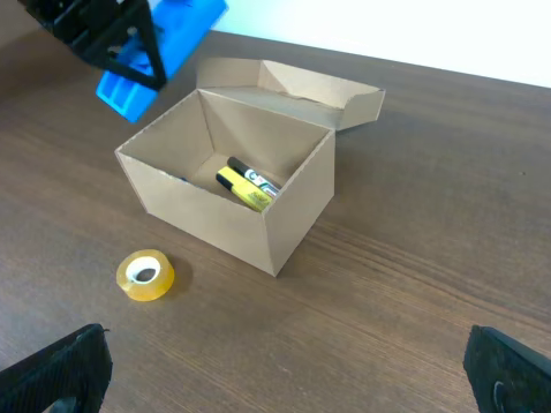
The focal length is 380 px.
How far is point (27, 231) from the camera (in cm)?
46.9
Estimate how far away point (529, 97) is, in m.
0.566
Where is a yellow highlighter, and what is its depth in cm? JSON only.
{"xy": [243, 189], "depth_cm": 46.6}
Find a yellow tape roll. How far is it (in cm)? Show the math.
Pixel: (146, 270)
Opposite edges: (127, 294), (165, 256)
Size in pixels = sqrt((165 - 127)**2 + (294 - 256)**2) = 54 px
Real size ~ 5.3 cm
Depth = focal length * real size / size in pixels = 380 * 5.3 / 54 = 37.3 cm
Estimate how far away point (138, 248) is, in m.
0.437
